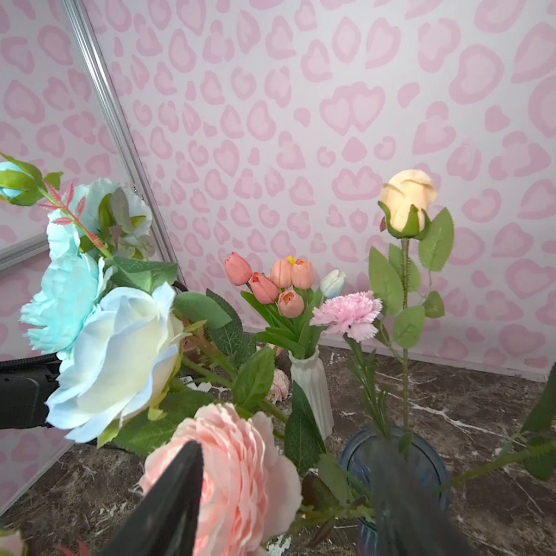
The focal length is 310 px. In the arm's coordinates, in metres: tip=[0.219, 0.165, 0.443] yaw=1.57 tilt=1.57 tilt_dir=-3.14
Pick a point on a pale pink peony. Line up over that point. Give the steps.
Pale pink peony: pixel (227, 472)
Spot straight below the gripper: below the image
Gap right in the image ≈ -0.035 m
Gap up in the image ≈ 0.025 m
Image right, in the arm's axes = (cos(yaw), sin(yaw)) = (cos(1.57), sin(1.57)) = (0.001, 1.000)
Image up, in the arm's axes = (-sin(yaw), cos(yaw)) = (-1.000, 0.001)
Move = gap right · image right + gap up · image up = -0.035 · (0.001, 1.000) + 0.025 · (-1.000, 0.001) = (-0.025, -0.035) m
Target = tip + move = (0.219, 0.165) + (-0.025, -0.035) = (0.194, 0.130) m
Distance to move = √((-0.025)² + (-0.035)²) = 0.043 m
Lined up to begin with (within 0.02 m)? 0.043 ≥ 0.02, so no
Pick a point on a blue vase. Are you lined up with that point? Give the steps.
Blue vase: pixel (433, 469)
Spot straight below the gripper: below the image
Gap right in the image ≈ 0.097 m
Gap up in the image ≈ 0.129 m
Image right, in the arm's axes = (cos(yaw), sin(yaw)) = (cos(1.57), sin(1.57)) = (0.001, 1.000)
Image up, in the arm's axes = (-sin(yaw), cos(yaw)) = (-1.000, 0.001)
Move = gap right · image right + gap up · image up = 0.097 · (0.001, 1.000) + 0.129 · (-1.000, 0.001) = (-0.129, 0.097) m
Target = tip + move = (0.219, 0.165) + (-0.129, 0.097) = (0.090, 0.262) m
Distance to move = √((-0.129)² + 0.097²) = 0.161 m
Lined up (within 0.02 m)? 0.161 ≥ 0.02, so no
